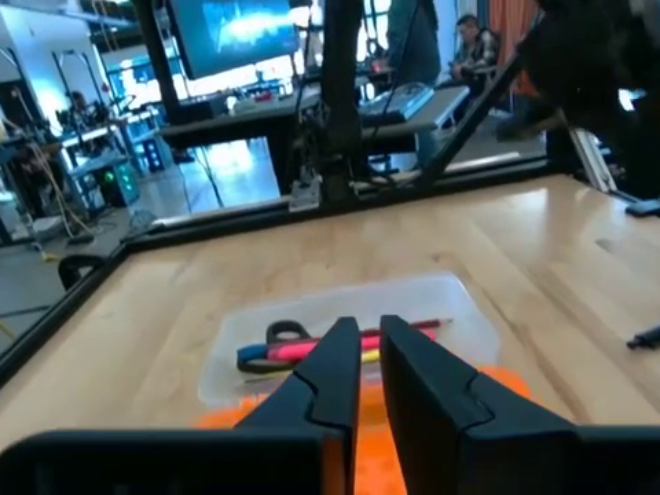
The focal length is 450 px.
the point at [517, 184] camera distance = 71 cm.
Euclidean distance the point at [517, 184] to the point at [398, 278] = 33 cm.
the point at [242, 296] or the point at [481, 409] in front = The point at [481, 409].
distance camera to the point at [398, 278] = 50 cm.
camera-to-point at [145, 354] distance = 45 cm.
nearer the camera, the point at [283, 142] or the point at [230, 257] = The point at [230, 257].
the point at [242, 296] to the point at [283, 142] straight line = 68 cm.
